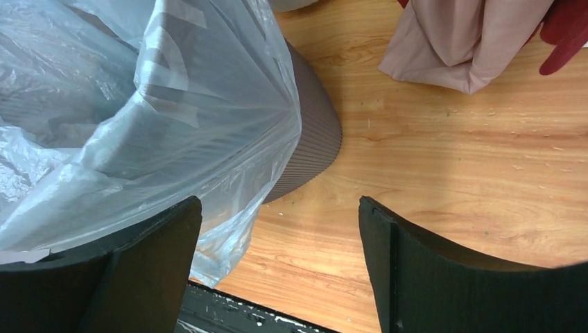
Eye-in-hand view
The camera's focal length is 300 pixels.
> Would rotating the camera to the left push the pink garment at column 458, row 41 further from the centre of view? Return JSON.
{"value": "yes"}
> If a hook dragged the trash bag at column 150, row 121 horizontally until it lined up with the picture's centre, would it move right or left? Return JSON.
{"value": "right"}
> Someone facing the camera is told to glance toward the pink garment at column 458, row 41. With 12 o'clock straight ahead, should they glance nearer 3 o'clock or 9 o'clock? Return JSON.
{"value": "9 o'clock"}
